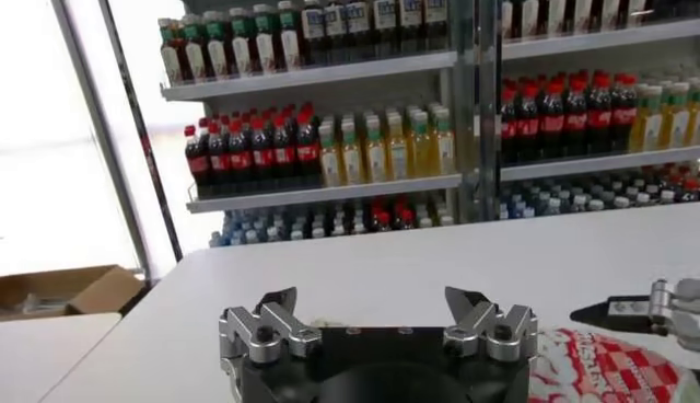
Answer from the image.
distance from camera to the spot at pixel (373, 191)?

45.0 in from the camera.

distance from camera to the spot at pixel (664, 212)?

22.7 in from the camera.

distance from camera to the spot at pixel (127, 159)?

71.3 in from the camera.

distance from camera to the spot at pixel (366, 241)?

23.9 in from the camera.

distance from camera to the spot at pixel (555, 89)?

42.3 in from the camera.

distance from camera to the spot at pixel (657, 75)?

48.2 in from the camera.

